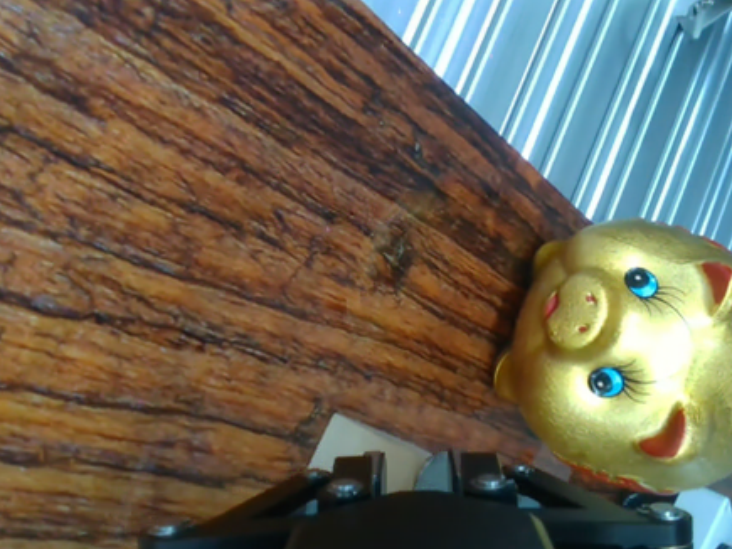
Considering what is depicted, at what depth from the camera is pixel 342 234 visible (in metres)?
0.30

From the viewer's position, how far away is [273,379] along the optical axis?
0.957ft

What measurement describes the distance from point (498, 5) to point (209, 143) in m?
0.16

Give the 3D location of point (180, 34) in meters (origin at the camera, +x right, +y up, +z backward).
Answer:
(-0.056, 0.073, -0.236)

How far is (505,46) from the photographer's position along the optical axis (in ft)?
1.14

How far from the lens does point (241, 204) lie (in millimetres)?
265

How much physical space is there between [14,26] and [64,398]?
4.18 inches

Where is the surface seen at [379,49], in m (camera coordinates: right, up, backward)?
(0.005, 0.086, -0.291)

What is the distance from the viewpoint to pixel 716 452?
0.32 metres

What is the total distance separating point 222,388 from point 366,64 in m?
0.13

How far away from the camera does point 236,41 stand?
0.25 m

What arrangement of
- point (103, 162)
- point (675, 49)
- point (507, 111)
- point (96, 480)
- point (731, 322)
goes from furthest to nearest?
point (675, 49), point (507, 111), point (731, 322), point (96, 480), point (103, 162)

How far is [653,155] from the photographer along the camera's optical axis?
47.2cm

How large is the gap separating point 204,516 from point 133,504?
31 millimetres

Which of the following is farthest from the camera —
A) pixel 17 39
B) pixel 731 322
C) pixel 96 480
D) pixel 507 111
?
pixel 507 111

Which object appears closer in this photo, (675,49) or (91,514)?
(91,514)

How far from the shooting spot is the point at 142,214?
24.1cm

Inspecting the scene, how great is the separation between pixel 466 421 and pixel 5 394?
226 millimetres

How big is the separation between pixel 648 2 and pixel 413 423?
10.89 inches

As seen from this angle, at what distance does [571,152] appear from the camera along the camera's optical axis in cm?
40.4

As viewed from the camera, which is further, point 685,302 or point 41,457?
point 685,302

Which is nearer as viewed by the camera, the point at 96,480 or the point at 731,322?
the point at 96,480

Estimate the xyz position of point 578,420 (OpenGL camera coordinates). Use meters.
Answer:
(0.092, -0.064, -0.327)
